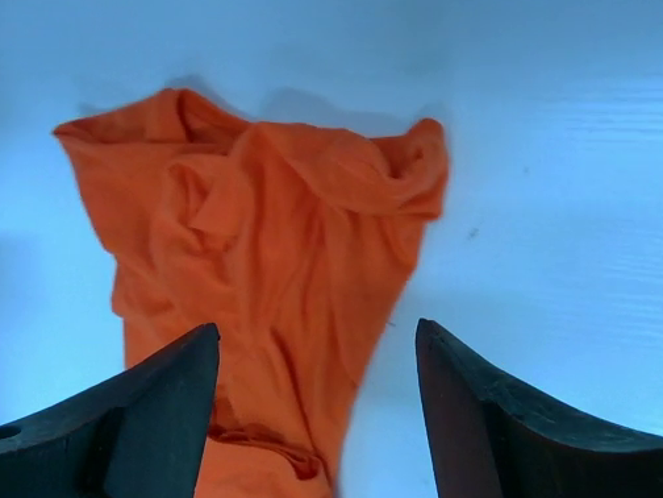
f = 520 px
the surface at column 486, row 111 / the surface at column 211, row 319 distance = 21.7 cm.
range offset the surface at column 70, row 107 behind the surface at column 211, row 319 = 7.3 cm.
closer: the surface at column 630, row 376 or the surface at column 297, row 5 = The surface at column 630, row 376.
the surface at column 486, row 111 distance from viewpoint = 28.8 cm.
